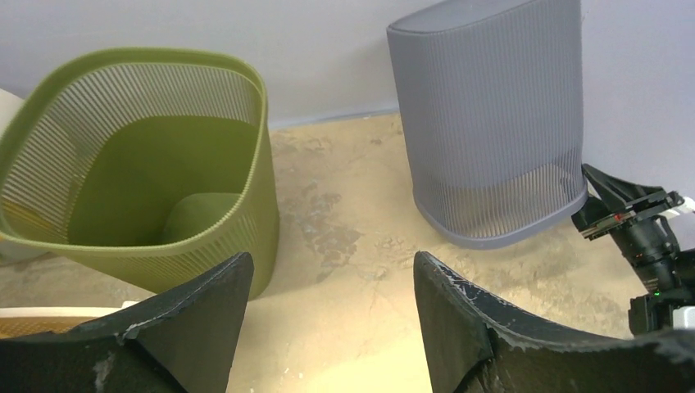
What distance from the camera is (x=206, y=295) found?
0.098 meters

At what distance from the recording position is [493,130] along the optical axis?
44.2cm

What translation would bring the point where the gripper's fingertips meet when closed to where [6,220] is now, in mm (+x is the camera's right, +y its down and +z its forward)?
(-304, -5, 166)

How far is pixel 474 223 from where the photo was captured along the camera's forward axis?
1.643ft

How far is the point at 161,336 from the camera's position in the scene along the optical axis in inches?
2.95

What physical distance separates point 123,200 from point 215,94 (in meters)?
0.207

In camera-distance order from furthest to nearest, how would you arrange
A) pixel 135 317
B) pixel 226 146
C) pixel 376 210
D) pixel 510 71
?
pixel 376 210 → pixel 226 146 → pixel 510 71 → pixel 135 317

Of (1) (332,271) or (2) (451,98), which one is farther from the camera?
(1) (332,271)

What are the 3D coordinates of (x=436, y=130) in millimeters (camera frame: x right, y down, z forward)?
(107, -88, 447)

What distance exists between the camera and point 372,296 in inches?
22.87

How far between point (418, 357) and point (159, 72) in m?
0.533

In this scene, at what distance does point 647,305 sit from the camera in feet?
1.497

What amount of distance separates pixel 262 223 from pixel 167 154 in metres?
0.225

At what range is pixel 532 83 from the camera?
0.423m

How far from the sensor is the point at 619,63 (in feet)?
2.153

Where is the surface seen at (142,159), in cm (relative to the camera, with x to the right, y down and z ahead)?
(-31.0, -6.0, 51.6)

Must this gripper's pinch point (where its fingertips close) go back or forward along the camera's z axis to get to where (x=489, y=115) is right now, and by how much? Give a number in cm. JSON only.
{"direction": "forward", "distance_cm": 28.4}

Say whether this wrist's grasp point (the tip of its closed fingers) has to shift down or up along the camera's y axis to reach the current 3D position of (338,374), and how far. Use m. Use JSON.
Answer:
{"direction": "down", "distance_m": 0.235}

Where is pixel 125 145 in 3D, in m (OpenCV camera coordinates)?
(-0.313, -0.076, 0.483)

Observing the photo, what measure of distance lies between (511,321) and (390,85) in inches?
28.33

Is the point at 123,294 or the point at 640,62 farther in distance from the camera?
the point at 640,62

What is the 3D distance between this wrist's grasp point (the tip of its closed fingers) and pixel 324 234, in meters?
0.485

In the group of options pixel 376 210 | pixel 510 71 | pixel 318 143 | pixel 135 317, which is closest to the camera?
pixel 135 317

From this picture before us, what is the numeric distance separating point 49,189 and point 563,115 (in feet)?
2.025

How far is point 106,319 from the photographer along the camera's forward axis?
0.078m

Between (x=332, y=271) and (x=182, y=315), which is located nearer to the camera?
(x=182, y=315)

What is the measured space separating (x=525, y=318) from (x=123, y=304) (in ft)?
2.079
